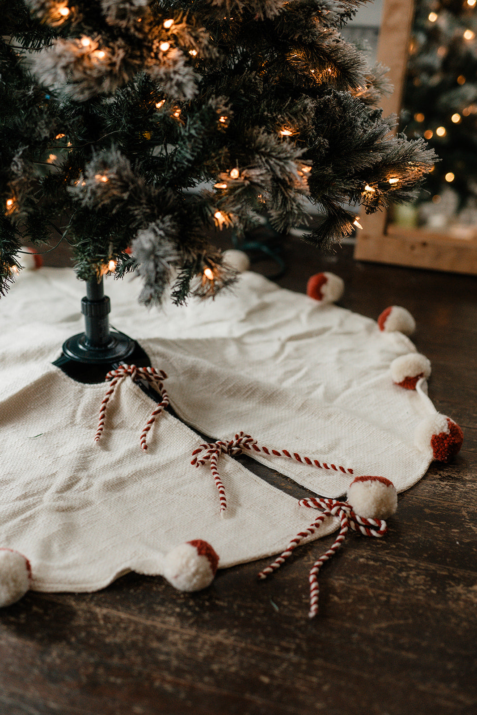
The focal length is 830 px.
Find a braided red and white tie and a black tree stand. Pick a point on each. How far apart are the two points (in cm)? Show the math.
Braided red and white tie: pixel (247, 446), depth ≈ 132.8 cm
Black tree stand: pixel (98, 341), depth ≈ 145.6 cm
Offset across the image ≈ 31.2 cm
Depth offset = 145.6 − 132.8 = 12.8 cm
Straight-line distance = √(offset across the image² + depth offset²) = √(31.2² + 12.8²) = 33.7 cm
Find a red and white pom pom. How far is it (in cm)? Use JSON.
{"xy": [191, 565], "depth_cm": 108.8}
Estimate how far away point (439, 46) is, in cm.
195.7
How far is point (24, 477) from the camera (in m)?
1.232
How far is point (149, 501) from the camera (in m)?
1.214
